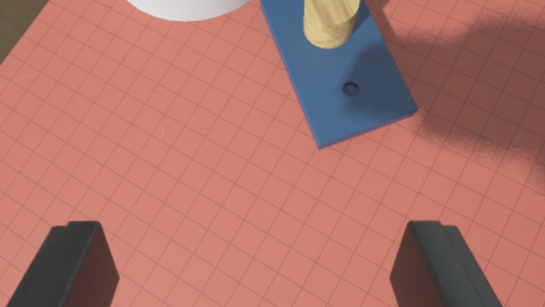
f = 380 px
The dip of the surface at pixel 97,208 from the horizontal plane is 0 deg.
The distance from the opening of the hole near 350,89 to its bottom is 0.004 metres.
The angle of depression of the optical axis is 75 deg.
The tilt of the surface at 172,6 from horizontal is 90 deg.
